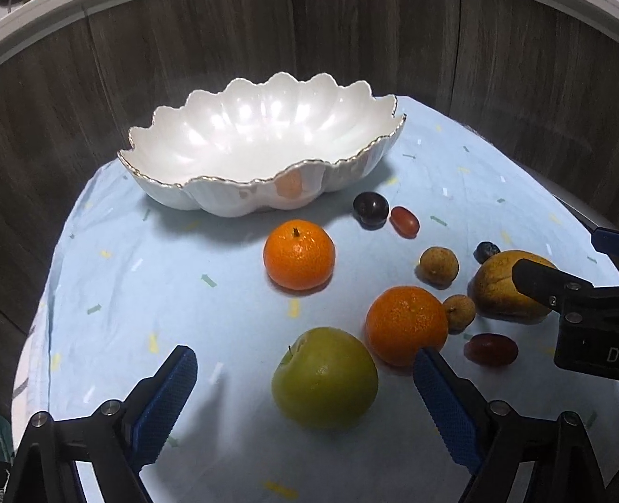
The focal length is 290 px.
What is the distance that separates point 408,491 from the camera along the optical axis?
9.5cm

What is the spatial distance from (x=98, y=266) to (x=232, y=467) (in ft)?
0.657

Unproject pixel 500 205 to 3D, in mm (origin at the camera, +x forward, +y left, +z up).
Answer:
(238, -189, 48)

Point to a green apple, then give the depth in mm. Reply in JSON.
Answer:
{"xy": [324, 377], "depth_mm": 103}

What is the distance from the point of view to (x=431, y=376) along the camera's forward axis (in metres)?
0.088

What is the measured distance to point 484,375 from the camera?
134mm

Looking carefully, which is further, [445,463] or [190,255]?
[190,255]

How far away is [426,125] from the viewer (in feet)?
1.183

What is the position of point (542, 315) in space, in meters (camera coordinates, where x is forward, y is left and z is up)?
(0.144, -0.158, -0.040)

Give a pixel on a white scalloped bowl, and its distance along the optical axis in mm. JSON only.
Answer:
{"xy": [214, 195], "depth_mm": 173}

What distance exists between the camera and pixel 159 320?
0.170 metres

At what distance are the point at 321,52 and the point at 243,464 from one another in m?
0.694

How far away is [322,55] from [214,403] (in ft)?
2.166

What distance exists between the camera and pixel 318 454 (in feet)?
0.375

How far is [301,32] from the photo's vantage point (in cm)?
52.2

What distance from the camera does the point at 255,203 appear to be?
194mm

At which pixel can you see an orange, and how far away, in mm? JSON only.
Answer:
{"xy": [406, 326], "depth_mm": 130}

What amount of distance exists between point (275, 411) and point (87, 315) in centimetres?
16.3

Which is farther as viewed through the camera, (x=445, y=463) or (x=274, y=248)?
(x=274, y=248)

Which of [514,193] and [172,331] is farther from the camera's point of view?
[514,193]
